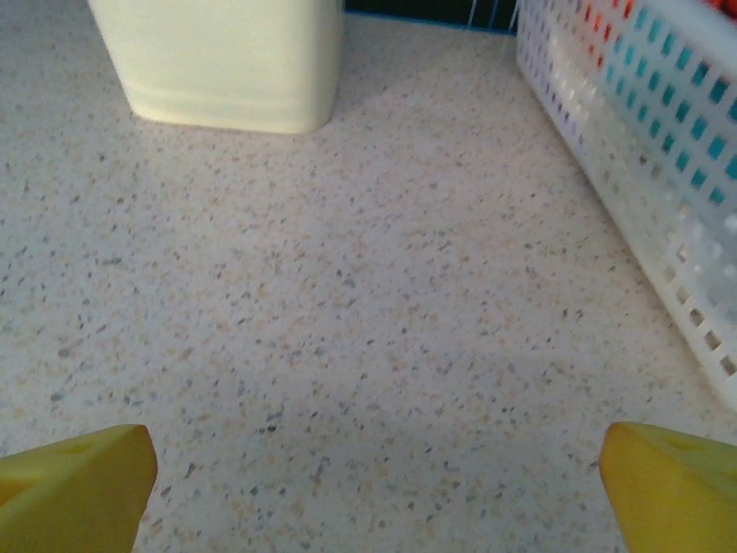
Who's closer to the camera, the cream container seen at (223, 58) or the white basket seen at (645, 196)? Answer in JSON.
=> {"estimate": "white basket"}
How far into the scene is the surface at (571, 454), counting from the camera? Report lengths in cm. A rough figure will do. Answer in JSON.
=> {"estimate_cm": 16}
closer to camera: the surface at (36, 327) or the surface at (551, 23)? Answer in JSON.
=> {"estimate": "surface at (36, 327)"}
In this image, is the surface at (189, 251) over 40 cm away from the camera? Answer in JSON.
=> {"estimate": false}
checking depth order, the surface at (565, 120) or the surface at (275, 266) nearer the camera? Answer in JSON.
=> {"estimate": "surface at (275, 266)"}
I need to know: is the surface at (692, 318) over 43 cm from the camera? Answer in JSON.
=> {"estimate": false}
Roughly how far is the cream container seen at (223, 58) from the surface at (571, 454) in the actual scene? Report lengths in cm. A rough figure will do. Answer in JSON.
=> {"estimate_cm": 23}
